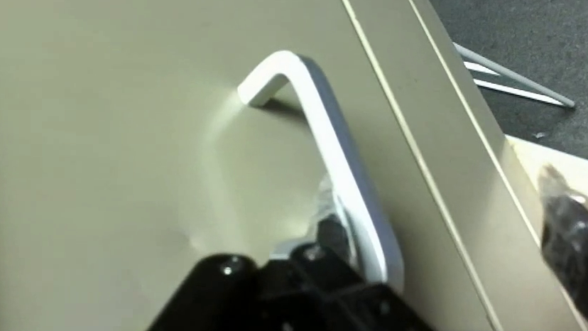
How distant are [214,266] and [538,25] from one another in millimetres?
1381

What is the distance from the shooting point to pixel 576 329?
258mm

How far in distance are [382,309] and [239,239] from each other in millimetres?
67

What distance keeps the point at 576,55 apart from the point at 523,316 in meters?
1.186

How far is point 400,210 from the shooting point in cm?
21.8

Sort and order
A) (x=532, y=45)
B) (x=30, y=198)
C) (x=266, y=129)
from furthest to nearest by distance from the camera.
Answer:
(x=532, y=45)
(x=266, y=129)
(x=30, y=198)

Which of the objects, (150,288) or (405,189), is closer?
(150,288)

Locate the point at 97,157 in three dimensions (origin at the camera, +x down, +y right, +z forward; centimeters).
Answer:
(-0.2, -5.0, 13.8)

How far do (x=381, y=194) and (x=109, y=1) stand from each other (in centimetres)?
12.3

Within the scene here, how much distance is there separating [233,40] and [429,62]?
0.562ft

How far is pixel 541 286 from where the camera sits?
0.863 ft

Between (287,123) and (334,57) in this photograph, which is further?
(334,57)

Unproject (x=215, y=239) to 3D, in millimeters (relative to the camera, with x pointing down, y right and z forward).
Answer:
(20, -22, 147)

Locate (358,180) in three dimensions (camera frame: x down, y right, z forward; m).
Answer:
(0.004, 0.019, 0.148)

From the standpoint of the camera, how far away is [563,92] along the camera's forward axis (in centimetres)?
123.6

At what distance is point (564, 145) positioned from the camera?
1233 millimetres

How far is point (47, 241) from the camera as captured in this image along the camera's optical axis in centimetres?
11.8

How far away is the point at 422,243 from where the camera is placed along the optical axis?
215 mm

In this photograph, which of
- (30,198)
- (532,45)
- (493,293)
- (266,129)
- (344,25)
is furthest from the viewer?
(532,45)

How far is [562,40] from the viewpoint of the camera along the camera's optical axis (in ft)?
4.063

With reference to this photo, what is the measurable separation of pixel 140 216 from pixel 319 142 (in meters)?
0.054

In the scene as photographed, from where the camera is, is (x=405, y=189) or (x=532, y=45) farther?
(x=532, y=45)

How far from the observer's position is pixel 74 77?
14.7 cm
